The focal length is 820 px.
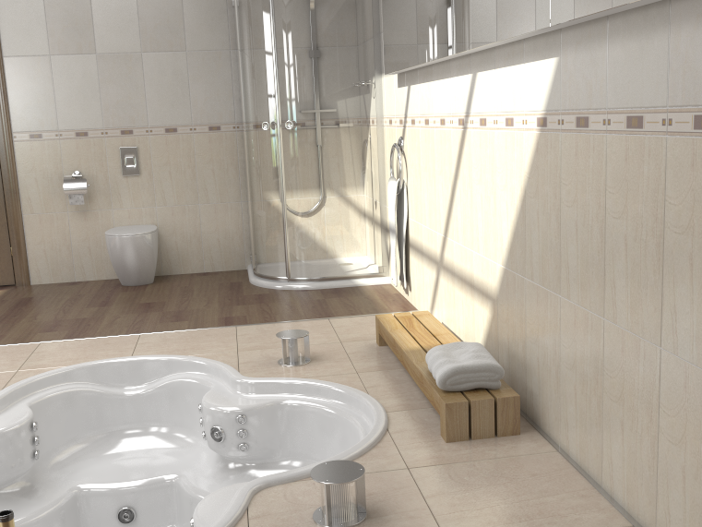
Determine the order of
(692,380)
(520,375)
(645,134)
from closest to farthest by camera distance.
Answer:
(692,380) < (645,134) < (520,375)

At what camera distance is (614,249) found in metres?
2.15

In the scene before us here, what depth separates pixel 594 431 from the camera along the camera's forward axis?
2352 mm

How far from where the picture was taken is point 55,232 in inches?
229

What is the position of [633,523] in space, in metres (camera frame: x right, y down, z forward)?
(0.74, 0.68, 2.12)

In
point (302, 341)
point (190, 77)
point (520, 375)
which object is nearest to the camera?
point (520, 375)

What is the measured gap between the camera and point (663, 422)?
6.41 ft

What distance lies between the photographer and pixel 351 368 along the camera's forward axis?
3.56 metres

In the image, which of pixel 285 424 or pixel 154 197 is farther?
pixel 154 197

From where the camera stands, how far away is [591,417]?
2.37 meters

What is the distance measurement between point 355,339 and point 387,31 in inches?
66.4

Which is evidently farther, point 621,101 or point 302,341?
point 302,341

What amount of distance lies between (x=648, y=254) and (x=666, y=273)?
3.5 inches

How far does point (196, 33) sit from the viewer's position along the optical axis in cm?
575

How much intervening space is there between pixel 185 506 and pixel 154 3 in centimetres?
366

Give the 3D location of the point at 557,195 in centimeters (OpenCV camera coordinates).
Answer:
(64, -21, 250)

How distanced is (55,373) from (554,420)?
7.31 feet

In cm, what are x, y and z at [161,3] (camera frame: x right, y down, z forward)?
(-130, -179, 568)

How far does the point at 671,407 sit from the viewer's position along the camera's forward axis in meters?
1.92

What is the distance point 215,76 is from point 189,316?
197 centimetres

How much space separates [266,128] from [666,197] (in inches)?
140

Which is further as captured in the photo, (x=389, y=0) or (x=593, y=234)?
(x=389, y=0)

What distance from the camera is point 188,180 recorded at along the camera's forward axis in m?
5.90
